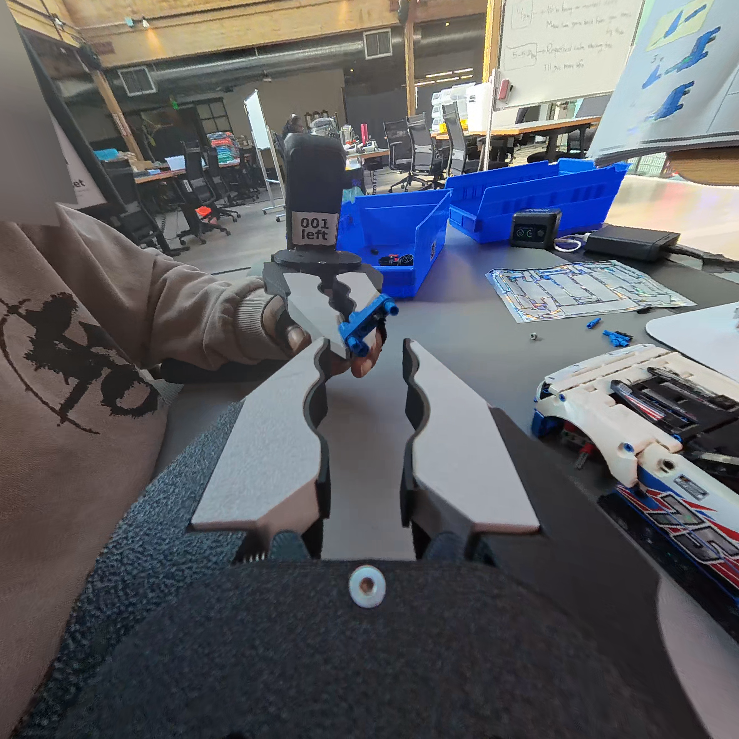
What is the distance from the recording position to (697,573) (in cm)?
16.0

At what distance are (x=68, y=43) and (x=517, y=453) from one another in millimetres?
8263

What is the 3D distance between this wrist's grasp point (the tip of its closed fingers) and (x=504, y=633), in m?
0.12

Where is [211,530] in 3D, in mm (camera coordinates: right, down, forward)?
(-31, 32, 61)

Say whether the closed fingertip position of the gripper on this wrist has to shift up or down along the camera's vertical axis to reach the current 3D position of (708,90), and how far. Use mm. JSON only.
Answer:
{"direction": "up", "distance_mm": 188}

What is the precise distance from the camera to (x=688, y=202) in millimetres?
2881

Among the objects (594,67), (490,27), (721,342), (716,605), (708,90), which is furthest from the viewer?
(490,27)

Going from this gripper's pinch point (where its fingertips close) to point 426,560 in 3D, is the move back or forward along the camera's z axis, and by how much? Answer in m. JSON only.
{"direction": "back", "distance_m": 0.100}

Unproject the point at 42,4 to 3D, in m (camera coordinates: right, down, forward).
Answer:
(-4.645, -5.191, 4.404)

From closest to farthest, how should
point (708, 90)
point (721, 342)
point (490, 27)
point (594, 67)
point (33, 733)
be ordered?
1. point (33, 733)
2. point (708, 90)
3. point (721, 342)
4. point (594, 67)
5. point (490, 27)

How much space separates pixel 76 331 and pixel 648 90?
0.51 m

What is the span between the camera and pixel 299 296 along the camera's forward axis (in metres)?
0.19

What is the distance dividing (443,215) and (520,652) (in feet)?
2.09

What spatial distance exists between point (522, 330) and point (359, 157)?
105.28 inches

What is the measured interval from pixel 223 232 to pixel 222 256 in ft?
4.07

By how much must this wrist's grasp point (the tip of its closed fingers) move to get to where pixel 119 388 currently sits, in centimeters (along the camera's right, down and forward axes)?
(-21.5, 3.1, 11.4)

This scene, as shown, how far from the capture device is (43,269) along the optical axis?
0.24 metres

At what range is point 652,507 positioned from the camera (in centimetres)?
17.6

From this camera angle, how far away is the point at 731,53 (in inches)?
8.50

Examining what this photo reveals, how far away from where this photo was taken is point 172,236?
4.32m

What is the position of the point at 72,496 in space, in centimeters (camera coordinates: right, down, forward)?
(-19.3, 8.3, 20.2)

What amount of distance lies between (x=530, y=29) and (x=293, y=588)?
3366mm

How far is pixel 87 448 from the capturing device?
0.731 ft

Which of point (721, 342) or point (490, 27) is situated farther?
point (490, 27)

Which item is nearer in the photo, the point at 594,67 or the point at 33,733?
the point at 33,733

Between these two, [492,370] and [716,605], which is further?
[492,370]

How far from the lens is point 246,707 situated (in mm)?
38
